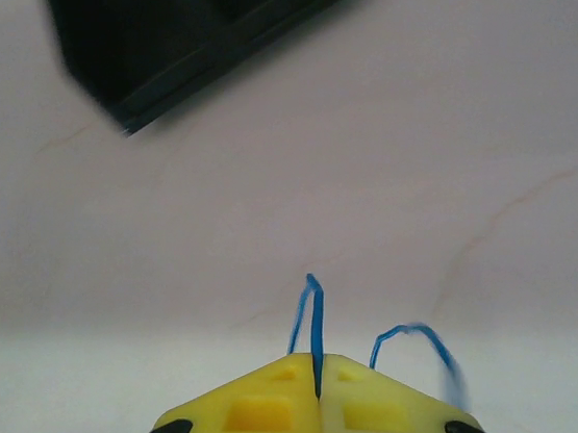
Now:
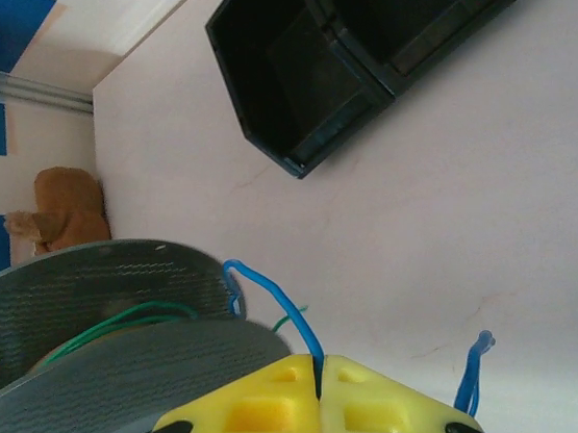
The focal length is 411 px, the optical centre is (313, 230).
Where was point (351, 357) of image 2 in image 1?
[168, 331]
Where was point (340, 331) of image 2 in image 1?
[158, 304]
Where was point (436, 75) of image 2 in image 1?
[278, 52]
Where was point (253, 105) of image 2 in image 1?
[79, 44]
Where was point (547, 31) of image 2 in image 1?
[373, 29]
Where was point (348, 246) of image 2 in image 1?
[175, 213]
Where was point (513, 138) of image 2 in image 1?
[340, 118]
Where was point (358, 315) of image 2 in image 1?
[180, 286]
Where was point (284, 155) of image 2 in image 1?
[113, 104]
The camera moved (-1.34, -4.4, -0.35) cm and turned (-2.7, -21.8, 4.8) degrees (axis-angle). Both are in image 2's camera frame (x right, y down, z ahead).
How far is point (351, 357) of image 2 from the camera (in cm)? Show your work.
Same point in image 1: (168, 331)
Lens distortion: small
Corrected for the turn = (168, 331) rotated by (2.7, 21.8, -4.8) degrees = (338, 310)
Disparity in y = 310 − 357 = -47 px
Pixels from centre = 310 − 230 = 80 px
Depth = (focal length × move down − pixels from centre × move ahead) ÷ disparity = (411 × (-4.4) − 80 × (-0.35)) ÷ (-47) = (-1808.4 − (-28)) ÷ (-47) = -1780.4 ÷ (-47) = 37.9 cm
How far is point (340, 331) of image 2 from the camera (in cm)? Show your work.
Same point in image 1: (158, 304)
Lens distortion: small
Corrected for the turn = (158, 304) rotated by (2.7, 21.8, -4.8) degrees = (327, 286)
Disparity in y = 286 − 331 = -45 px
Pixels from centre = 286 − 230 = 56 px
Depth = (focal length × move down − pixels from centre × move ahead) ÷ disparity = (411 × (-4.4) − 56 × (-0.35)) ÷ (-45) = (-1808.4 − (-19.6)) ÷ (-45) = -1788.8 ÷ (-45) = 39.8 cm
